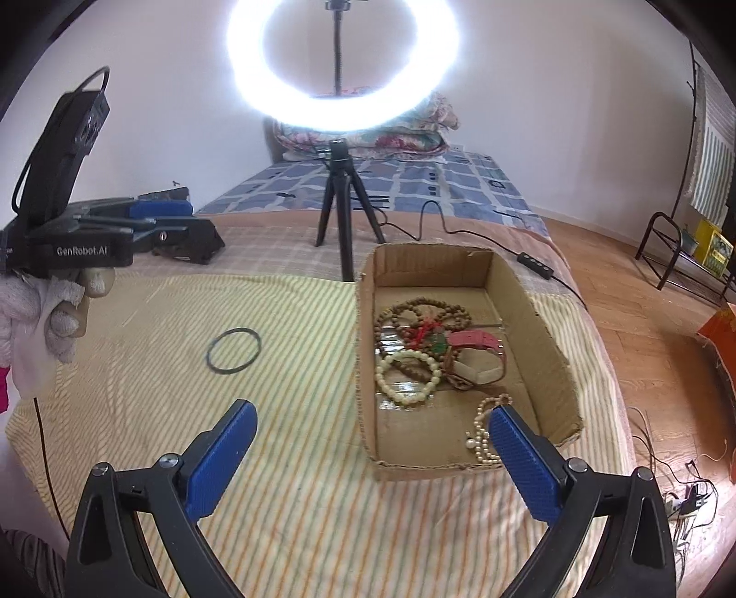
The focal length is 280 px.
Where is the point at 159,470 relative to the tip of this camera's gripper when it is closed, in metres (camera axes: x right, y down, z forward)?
(-0.061, 0.006, -0.074)

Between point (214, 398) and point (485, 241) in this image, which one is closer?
point (214, 398)

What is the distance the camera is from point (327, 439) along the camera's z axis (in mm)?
231

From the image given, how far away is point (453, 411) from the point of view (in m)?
0.240

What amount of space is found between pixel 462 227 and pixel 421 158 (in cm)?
67.1

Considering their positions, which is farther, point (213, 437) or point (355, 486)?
point (355, 486)

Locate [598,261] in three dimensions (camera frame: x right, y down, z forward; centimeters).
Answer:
(118.2, -30.4, 109.1)

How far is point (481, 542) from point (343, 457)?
138 millimetres

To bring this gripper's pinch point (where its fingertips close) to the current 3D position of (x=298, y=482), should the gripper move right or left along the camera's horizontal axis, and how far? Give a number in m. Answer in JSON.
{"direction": "left", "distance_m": 0.060}

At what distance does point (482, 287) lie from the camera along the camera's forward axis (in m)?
0.369

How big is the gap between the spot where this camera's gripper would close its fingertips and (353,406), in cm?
13.4

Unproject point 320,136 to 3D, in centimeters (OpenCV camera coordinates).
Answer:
(-20.2, -74.9, 96.6)

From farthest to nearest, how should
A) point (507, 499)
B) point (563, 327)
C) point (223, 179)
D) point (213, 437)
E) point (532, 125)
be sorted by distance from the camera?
point (532, 125) → point (223, 179) → point (563, 327) → point (507, 499) → point (213, 437)

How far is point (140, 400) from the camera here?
245 millimetres

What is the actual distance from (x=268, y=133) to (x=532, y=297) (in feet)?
3.967

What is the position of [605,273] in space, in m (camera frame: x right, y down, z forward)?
(1.149, -0.231, 1.019)

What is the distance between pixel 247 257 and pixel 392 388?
35.0 centimetres

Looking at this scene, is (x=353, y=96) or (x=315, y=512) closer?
(x=315, y=512)

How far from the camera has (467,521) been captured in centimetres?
17.2

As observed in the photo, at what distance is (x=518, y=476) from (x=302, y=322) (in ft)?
0.967

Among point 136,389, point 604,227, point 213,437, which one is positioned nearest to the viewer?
point 213,437

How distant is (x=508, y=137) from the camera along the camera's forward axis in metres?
1.186

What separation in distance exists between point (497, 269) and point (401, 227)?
0.781ft

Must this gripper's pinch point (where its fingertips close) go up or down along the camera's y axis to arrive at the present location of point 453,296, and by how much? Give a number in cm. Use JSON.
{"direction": "up", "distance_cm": 6.7}

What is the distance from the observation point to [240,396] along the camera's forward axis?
0.260 meters

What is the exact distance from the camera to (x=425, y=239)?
480 mm

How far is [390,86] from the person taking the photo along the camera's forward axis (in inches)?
9.58
